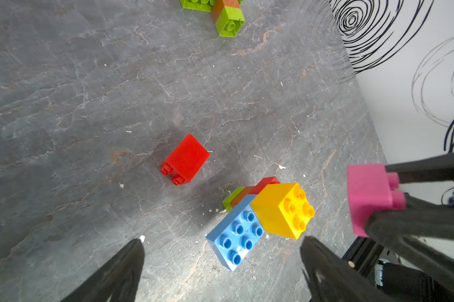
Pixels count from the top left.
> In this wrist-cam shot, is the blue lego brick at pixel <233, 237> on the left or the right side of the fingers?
right
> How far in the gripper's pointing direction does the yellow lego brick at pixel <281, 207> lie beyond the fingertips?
approx. 1.7 inches
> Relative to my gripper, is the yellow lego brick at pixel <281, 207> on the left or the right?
right
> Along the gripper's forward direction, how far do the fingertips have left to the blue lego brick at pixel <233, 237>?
approx. 1.7 inches
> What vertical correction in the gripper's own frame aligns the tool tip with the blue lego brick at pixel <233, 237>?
1.9 inches down
